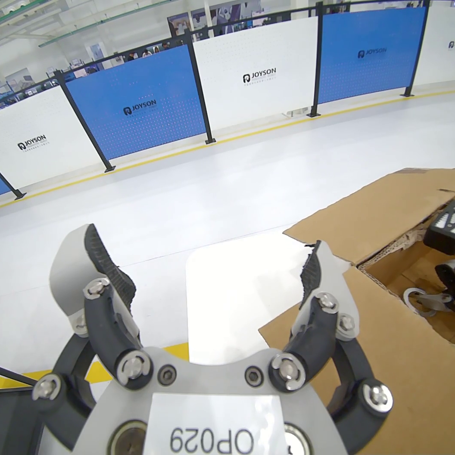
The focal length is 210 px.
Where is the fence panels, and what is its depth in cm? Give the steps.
Location: (135, 112)
Endpoints: (84, 120), (197, 88)
Span in pixels = sqrt((197 - 84)^2 + (120 - 88)^2) = 117 px
Physical span: about 139.7 cm
Depth = focal length * physical span / span in pixels = 210 * 139.7 / 117 = 250.7 cm
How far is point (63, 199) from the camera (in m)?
2.358
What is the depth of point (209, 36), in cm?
209.5
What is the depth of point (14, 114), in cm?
220.8
